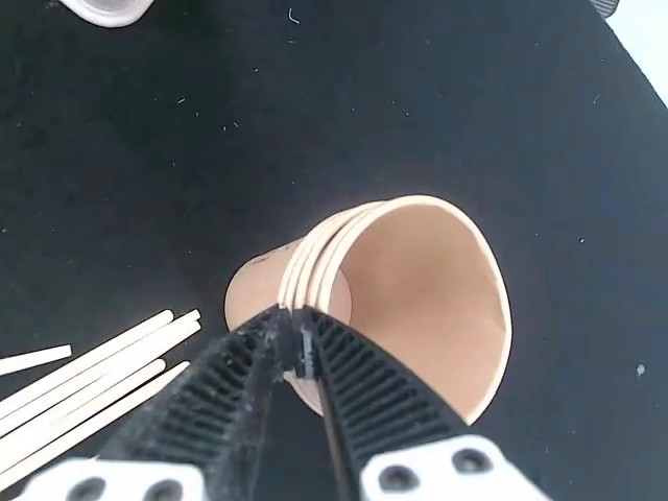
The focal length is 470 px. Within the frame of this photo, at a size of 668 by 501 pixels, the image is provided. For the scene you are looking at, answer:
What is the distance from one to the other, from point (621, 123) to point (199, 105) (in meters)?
0.33

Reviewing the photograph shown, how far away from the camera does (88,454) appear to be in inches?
7.91

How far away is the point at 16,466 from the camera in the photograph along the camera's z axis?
0.618 ft

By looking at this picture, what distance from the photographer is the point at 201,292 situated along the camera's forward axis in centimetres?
22.1

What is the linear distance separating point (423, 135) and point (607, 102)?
0.18 meters

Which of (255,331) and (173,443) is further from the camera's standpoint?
(255,331)

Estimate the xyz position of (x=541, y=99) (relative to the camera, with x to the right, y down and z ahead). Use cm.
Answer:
(14.6, -9.9, 32.6)

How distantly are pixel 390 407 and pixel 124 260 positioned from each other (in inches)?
6.01

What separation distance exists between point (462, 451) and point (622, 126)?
1.254 feet

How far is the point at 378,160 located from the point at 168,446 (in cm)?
20.7

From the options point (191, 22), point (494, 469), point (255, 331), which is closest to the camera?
point (494, 469)

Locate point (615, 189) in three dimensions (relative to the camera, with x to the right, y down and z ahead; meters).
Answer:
(0.224, -0.042, 0.371)

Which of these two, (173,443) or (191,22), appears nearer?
(173,443)

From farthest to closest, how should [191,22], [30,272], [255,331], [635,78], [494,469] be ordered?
[635,78]
[191,22]
[30,272]
[255,331]
[494,469]

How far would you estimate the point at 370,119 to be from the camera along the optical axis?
10.28 inches

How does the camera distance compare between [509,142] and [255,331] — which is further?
[509,142]

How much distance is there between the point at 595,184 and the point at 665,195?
10.0 cm

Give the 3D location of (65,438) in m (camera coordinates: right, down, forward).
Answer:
(-0.109, 0.081, 0.197)

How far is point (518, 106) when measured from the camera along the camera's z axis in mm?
316

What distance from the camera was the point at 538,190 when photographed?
0.33 m

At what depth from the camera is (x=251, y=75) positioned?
0.751ft

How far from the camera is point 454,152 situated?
0.29m

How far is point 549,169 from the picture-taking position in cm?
33.3
